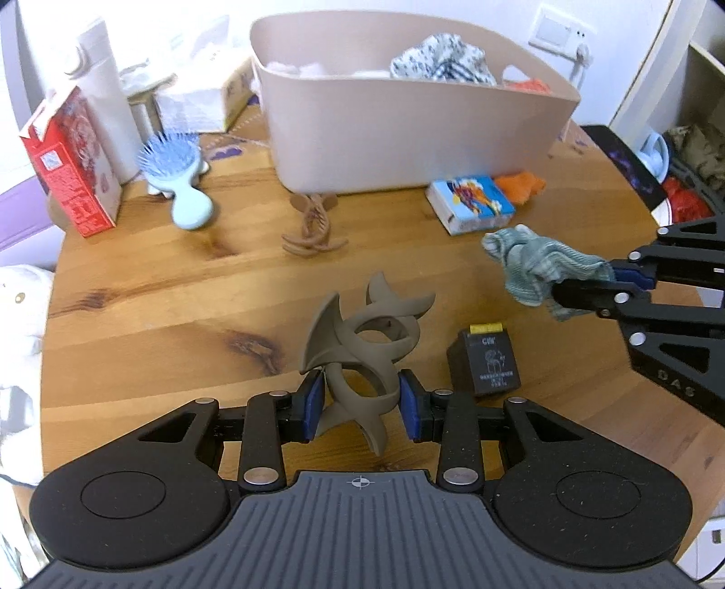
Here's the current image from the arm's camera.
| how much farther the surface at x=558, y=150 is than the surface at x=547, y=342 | 15 cm. |
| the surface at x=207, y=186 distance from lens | 28 cm. |
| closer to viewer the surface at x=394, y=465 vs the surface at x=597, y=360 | The surface at x=394, y=465. |
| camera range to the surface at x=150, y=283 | 22 cm. |
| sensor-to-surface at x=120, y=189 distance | 26 cm. |
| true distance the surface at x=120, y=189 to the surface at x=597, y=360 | 47 cm. |
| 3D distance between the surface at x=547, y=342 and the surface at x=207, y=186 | 32 cm. |
